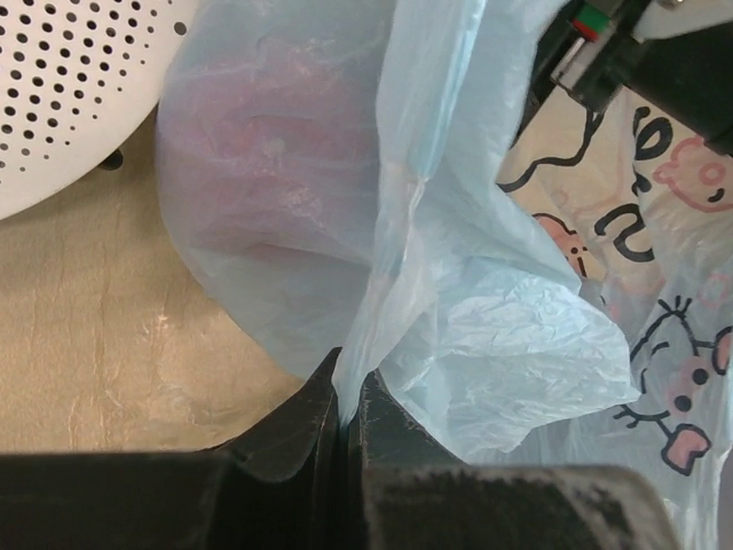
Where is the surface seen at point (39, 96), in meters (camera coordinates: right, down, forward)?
(-0.086, -0.047, 0.131)

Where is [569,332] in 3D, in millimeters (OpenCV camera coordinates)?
(60, 17, 142)

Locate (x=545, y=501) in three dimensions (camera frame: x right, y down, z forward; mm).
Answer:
(12, 15, 31)

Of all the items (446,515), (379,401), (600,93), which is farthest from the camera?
(600,93)

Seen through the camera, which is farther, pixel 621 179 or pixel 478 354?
pixel 621 179

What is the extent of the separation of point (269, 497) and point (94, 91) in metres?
0.13

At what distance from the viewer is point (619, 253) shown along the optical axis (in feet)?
0.74

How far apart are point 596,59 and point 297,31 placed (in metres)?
0.09

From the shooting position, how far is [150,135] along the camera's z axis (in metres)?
0.20

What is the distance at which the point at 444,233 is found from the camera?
130 mm

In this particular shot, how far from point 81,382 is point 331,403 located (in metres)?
0.16

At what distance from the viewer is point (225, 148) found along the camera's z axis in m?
0.17

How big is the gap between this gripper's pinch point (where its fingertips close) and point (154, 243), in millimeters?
115

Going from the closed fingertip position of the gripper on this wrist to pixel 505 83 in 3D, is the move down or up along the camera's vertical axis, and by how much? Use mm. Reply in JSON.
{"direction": "up", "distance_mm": 68}

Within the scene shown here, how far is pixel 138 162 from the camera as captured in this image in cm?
20.2

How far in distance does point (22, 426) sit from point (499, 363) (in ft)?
0.63

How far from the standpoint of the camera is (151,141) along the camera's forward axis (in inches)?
8.01

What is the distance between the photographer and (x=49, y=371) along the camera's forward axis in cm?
20.2

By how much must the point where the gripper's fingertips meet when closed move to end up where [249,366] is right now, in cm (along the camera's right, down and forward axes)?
(-5.4, 1.9, 9.6)

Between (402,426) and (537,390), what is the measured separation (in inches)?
3.13

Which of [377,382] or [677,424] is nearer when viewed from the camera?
[377,382]

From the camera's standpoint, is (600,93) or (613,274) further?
(613,274)

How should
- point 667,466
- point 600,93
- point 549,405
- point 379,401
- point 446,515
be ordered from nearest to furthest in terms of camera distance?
point 446,515 → point 379,401 → point 600,93 → point 549,405 → point 667,466

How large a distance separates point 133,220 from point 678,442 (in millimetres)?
243

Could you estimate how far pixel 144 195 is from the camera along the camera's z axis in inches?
8.12

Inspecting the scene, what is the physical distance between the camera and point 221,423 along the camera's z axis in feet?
0.80

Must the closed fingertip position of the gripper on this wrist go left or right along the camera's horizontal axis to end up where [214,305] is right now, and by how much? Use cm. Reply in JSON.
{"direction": "left", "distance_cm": 6.6}
